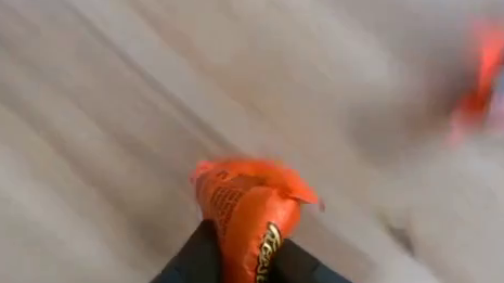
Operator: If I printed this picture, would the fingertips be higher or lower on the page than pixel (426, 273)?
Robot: The fingertips are higher in the picture.
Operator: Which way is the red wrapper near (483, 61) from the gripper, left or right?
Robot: Right, no doubt.
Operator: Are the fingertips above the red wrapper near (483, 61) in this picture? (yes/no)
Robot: No.
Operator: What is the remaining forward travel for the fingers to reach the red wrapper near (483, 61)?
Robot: About 3.7 centimeters.
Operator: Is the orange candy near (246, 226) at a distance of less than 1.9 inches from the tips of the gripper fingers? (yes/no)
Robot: yes
